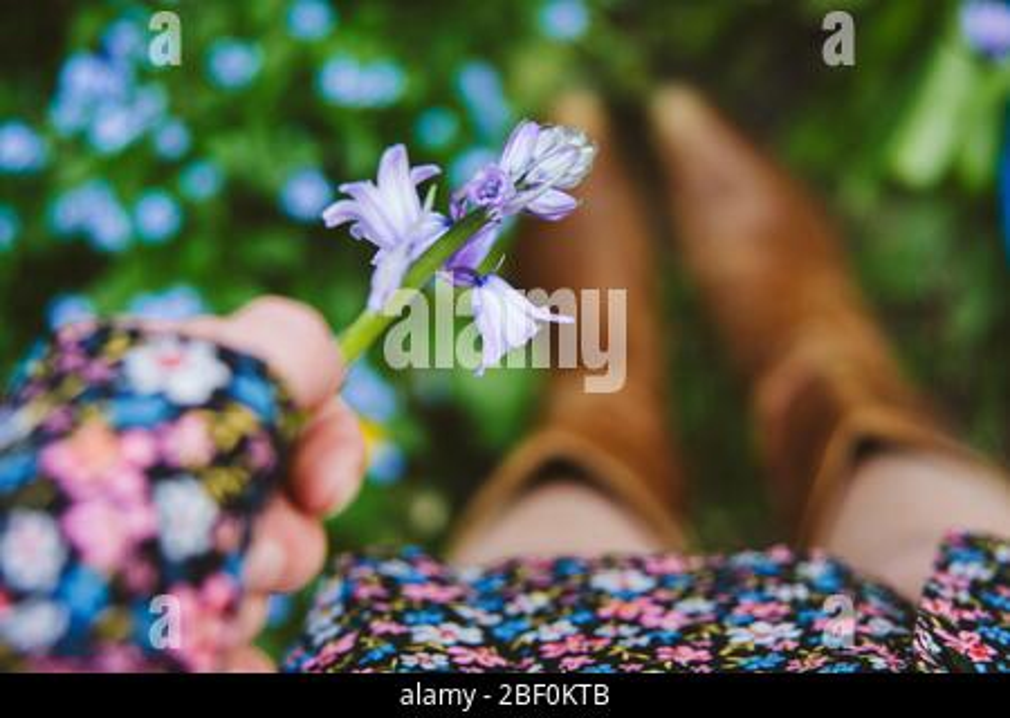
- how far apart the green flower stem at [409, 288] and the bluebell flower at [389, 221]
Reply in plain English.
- Measured in 3D, the distance from the green flower stem at [409, 288] to the bluebell flower at [389, 221] is 1.2 cm.
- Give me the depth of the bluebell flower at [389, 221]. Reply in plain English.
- The camera's distance to the bluebell flower at [389, 221] comes out to 31.8 cm.
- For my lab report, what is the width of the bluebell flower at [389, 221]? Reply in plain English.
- Side to side, the width of the bluebell flower at [389, 221] is about 2.0 cm.
